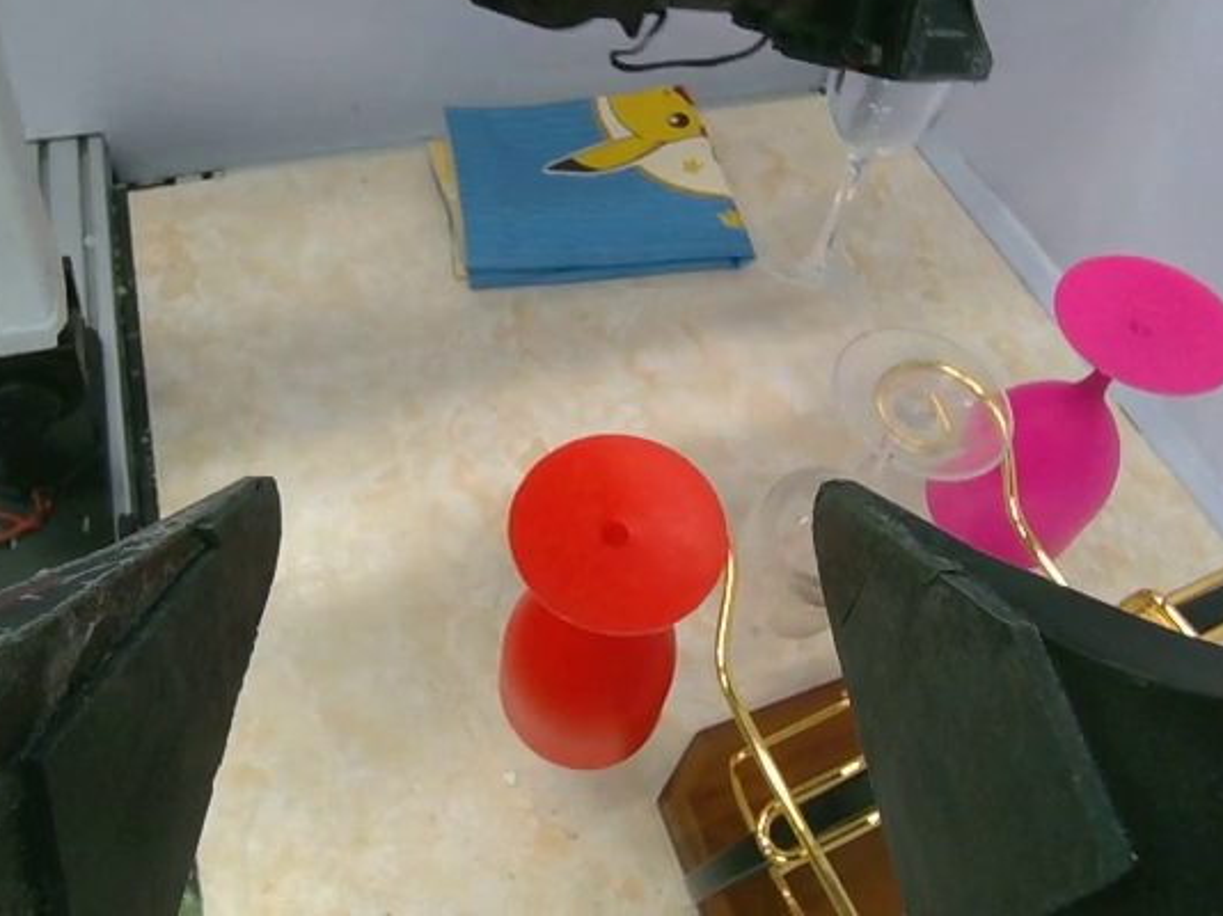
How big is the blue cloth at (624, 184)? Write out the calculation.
Actual span ≈ 22.4 cm
Edges: (461, 200), (721, 176)
Apparent span = √((721 - 461)² + (200 - 176)²) = 261 px
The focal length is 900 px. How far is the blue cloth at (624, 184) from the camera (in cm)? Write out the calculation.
Depth = focal length · actual span / apparent span = 900 · 22.4 / 261 = 77.2 cm
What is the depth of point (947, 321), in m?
0.73
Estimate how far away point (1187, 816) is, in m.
0.06
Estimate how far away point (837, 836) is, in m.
0.26
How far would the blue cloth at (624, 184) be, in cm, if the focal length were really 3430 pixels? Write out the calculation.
Depth = focal length · actual span / apparent span = 3430 · 22.4 / 261 = 294.4 cm
